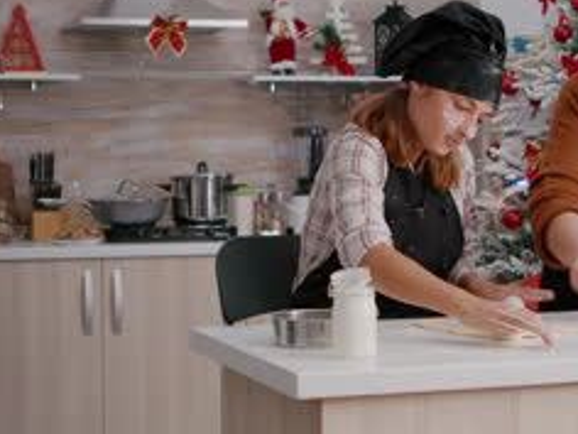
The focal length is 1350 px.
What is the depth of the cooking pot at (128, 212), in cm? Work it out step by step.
Edges: (92, 211), (165, 211)
Actual span ≈ 26.9 cm
Span in the image = 165 - 92 = 73 px
Depth = focal length * actual span / span in the image = 1350 * 26.9 / 73 = 497.5 cm
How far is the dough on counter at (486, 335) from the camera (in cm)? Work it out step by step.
Edges: (415, 323), (547, 341)
Actual span ≈ 22.8 cm
Span in the image = sqrt((547 - 415)^2 + (341 - 323)^2) = 133 px
Depth = focal length * actual span / span in the image = 1350 * 22.8 / 133 = 231.4 cm
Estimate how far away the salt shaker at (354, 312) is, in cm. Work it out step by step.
Edges: (354, 267), (356, 358)
Actual span ≈ 13.9 cm
Span in the image = sqrt((356 - 354)^2 + (358 - 267)^2) = 91 px
Depth = focal length * actual span / span in the image = 1350 * 13.9 / 91 = 206.2 cm
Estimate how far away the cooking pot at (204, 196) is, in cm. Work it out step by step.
Edges: (201, 160), (201, 224)
Actual span ≈ 24.2 cm
Span in the image = 224 - 160 = 64 px
Depth = focal length * actual span / span in the image = 1350 * 24.2 / 64 = 510.5 cm
